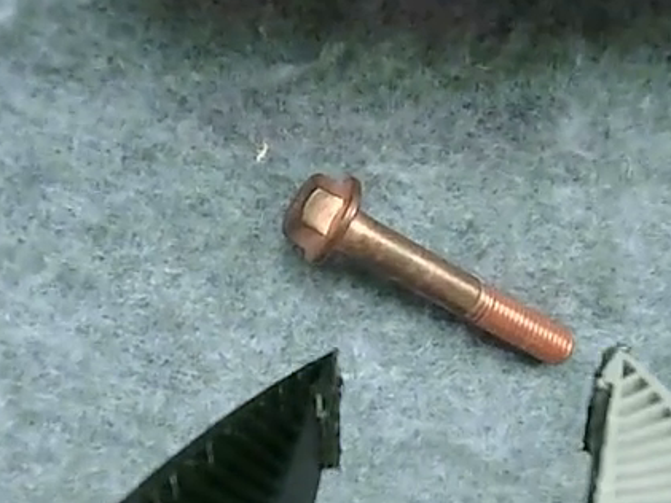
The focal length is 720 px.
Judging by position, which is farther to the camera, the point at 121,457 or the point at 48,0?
the point at 121,457

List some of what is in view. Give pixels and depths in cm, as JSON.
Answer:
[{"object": "copper bolt", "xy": [418, 266], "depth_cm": 15.9}]

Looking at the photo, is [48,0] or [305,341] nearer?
[48,0]

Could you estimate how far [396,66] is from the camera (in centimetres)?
15.8

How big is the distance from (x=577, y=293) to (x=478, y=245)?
0.092 ft

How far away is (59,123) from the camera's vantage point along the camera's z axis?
0.152 meters

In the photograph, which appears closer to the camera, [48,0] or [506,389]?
[48,0]

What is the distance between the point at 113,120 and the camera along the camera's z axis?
0.153m

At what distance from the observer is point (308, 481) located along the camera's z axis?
116 millimetres

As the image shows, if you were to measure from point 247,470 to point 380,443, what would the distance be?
7.8 centimetres

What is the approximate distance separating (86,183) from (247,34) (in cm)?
4.6

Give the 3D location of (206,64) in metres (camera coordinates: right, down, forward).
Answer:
(-0.027, -0.039, 0.153)

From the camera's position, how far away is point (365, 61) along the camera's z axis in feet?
0.514

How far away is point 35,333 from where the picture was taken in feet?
0.523

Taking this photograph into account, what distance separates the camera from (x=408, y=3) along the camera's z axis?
0.509 feet

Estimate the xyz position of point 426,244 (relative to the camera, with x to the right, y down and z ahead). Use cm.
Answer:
(2.1, -0.2, 16.7)

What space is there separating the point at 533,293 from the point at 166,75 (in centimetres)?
9.7

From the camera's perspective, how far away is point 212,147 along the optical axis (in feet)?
0.513
